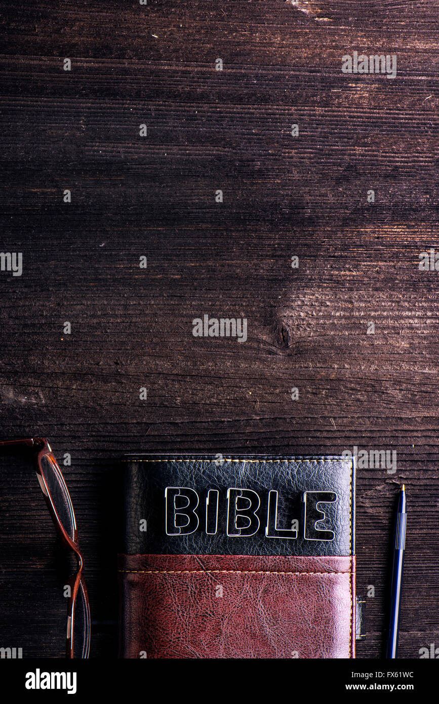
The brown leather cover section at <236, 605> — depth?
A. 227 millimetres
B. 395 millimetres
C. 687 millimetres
B. 395 millimetres
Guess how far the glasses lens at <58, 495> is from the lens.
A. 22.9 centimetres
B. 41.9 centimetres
B. 41.9 centimetres
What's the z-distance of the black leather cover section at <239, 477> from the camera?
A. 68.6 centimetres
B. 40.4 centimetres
B. 40.4 centimetres
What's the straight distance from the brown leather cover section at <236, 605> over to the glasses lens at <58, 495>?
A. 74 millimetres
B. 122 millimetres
B. 122 millimetres
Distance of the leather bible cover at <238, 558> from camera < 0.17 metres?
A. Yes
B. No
B. No
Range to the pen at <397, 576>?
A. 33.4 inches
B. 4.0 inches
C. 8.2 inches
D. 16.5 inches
D. 16.5 inches
